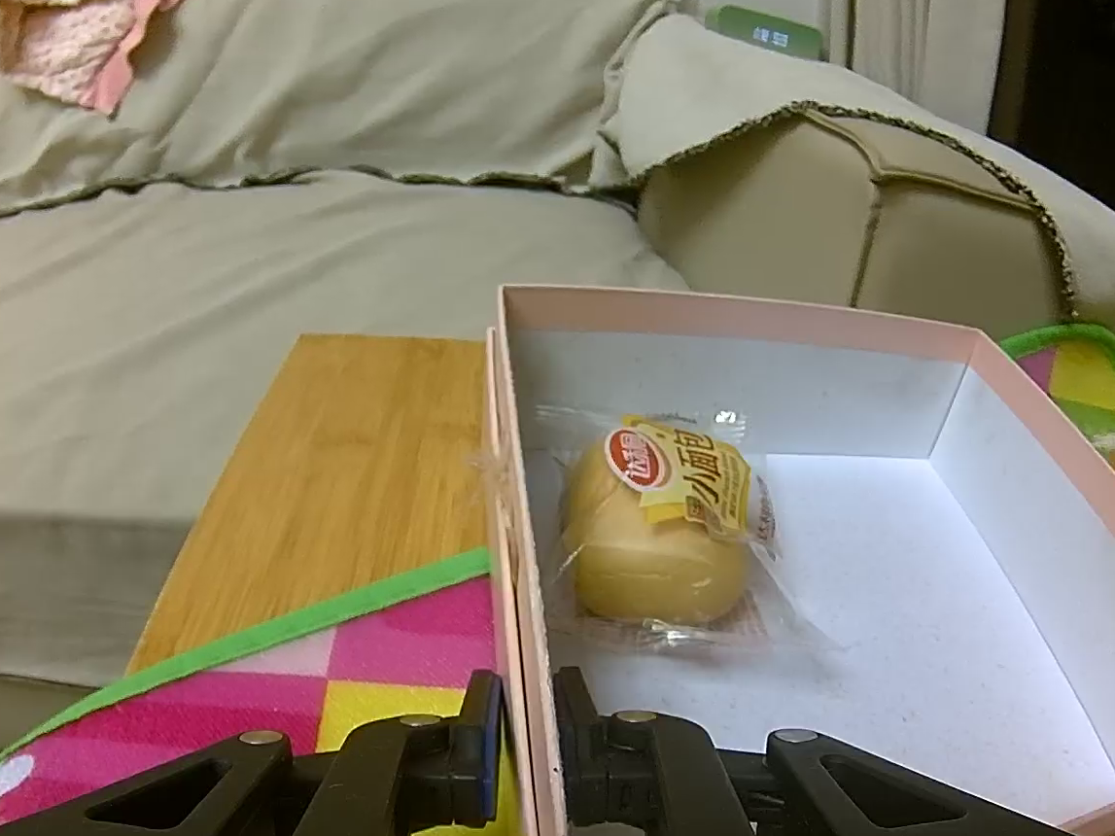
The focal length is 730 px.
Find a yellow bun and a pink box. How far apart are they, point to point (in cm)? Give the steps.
Yellow bun: pixel (634, 568), depth ≈ 19.0 cm
Pink box: pixel (1028, 647), depth ≈ 20.2 cm
Offset in the image plane ≈ 14.8 cm
Depth offset = 20.2 - 19.0 = 1.2 cm
Straight-line distance = sqrt(offset in the image plane^2 + depth offset^2) = sqrt(14.8^2 + 1.2^2) = 14.8 cm
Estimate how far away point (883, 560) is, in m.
0.229
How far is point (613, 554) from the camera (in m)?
0.191
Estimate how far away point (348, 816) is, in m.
0.071
